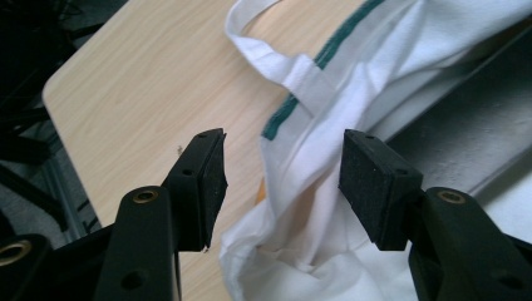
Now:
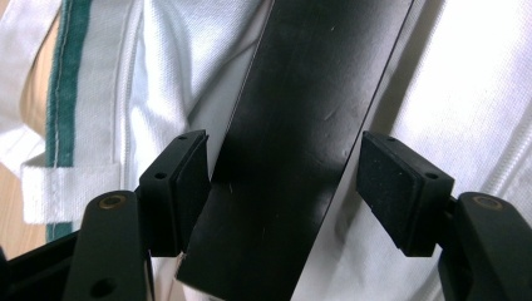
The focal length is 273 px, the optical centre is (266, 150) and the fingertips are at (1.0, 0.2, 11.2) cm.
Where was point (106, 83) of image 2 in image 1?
[362, 37]
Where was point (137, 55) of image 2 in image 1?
[384, 32]
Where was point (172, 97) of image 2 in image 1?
[386, 69]
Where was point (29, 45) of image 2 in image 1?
out of view
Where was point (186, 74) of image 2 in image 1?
[401, 60]
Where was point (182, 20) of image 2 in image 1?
[423, 26]
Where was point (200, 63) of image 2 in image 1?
[416, 58]
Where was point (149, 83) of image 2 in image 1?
[378, 53]
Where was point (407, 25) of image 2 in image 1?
out of view
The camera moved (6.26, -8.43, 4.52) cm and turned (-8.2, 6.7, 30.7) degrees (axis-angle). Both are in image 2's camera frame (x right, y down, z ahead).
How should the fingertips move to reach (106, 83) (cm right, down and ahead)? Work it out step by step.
Same point in image 1: (362, 37)
Lens distortion: small
With the camera's turn undone = (362, 37) rotated by (8.2, -6.7, -30.7) degrees = (250, -35)
Shift in x = 250 - 106 = 144 px
Pixels from centre = 250 - 266 = -16 px
Depth = (focal length * move right - pixels from centre * move ahead) / shift = (273 * 6.26 - (-16) * 4.52) / 144 = (1708.98 - (-72.32)) / 144 = 1781.3 / 144 = 12.4 cm
Right of the camera = (x - centre x) * depth / focal length = (106 - 266) * 12.4 / 273 = -7.3 cm
Down from the camera = (y - centre y) * depth / focal length = (83 - 150) * 12.4 / 273 = -3.0 cm
From the fingertips = (right, down, depth) - fingertips = (-7.3, -3.0, 12.4) - (1.0, 0.2, 11.2) = (-8.3, -3.2, 1.2) cm
Between the fingers? no
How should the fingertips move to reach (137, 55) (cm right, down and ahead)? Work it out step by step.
Same point in image 1: (384, 32)
Lens distortion: small
With the camera's turn undone = (384, 32) rotated by (8.2, -6.7, -30.7) degrees = (267, -51)
Shift in x = 267 - 137 = 130 px
Pixels from centre = 267 - 266 = 1 px
Depth = (focal length * move right - pixels from centre * move ahead) / shift = (273 * 6.26 - 1 * 4.52) / 130 = (1708.98 - 4.52) / 130 = 1704.46 / 130 = 13.1 cm
Right of the camera = (x - centre x) * depth / focal length = (137 - 266) * 13.1 / 273 = -6.2 cm
Down from the camera = (y - centre y) * depth / focal length = (55 - 150) * 13.1 / 273 = -4.6 cm
From the fingertips = (right, down, depth) - fingertips = (-6.2, -4.6, 13.1) - (1.0, 0.2, 11.2) = (-7.2, -4.8, 1.9) cm
Between the fingers? no
